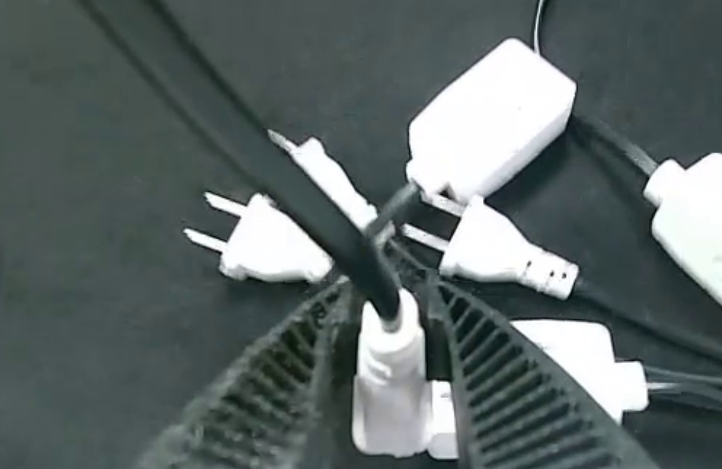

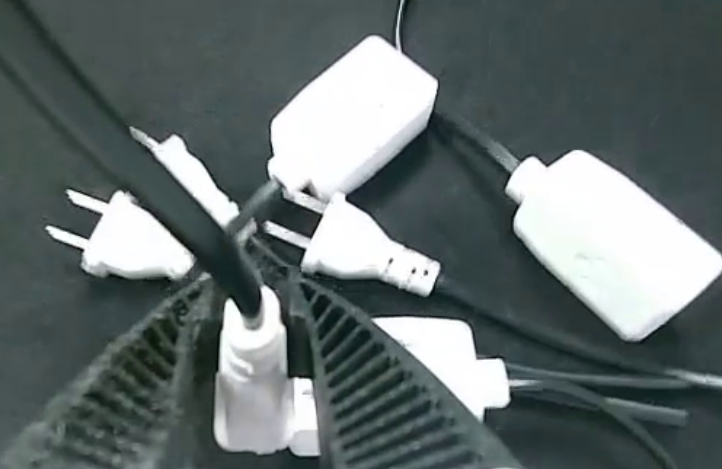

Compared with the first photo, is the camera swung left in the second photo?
no

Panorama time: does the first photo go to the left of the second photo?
yes

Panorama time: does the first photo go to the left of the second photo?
yes

